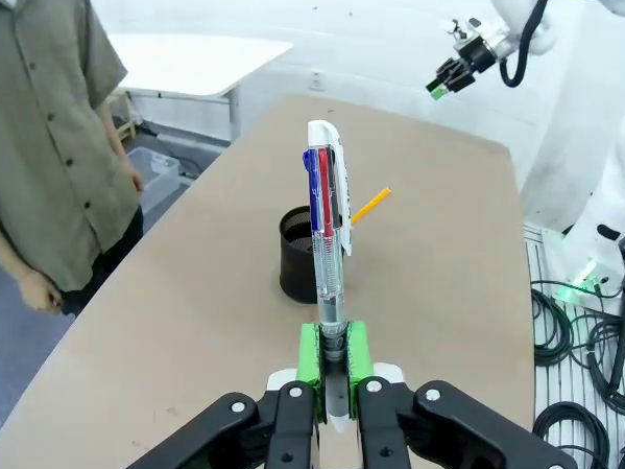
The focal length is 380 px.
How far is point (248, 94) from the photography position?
82.03 inches

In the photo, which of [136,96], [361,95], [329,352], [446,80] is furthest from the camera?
[136,96]

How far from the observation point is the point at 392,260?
0.54 metres

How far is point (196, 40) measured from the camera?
1.35 meters

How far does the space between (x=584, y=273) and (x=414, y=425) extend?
78.2 cm

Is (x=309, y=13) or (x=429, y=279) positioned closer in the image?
(x=429, y=279)

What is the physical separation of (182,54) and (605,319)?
148.3 centimetres

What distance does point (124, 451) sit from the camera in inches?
12.46

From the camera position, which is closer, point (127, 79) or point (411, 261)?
point (411, 261)

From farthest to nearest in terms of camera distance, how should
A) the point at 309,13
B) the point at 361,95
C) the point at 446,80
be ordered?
the point at 361,95
the point at 309,13
the point at 446,80

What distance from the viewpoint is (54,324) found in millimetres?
1371

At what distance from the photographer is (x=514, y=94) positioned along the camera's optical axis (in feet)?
4.91

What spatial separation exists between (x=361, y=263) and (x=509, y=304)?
0.23m

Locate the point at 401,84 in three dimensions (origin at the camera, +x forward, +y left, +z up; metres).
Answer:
(1.717, -0.431, 0.737)

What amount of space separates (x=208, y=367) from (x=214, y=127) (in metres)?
2.17

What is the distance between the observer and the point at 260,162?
70.3cm

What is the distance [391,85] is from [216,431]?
1875 mm

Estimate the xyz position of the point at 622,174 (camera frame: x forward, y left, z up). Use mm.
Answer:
(545, -594, 119)

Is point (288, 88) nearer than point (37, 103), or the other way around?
point (37, 103)

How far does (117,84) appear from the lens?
728 mm

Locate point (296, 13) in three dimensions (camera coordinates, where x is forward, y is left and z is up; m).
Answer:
(1.656, 0.081, 1.098)

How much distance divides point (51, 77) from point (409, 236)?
0.65 m

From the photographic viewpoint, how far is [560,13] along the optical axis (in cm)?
117.3
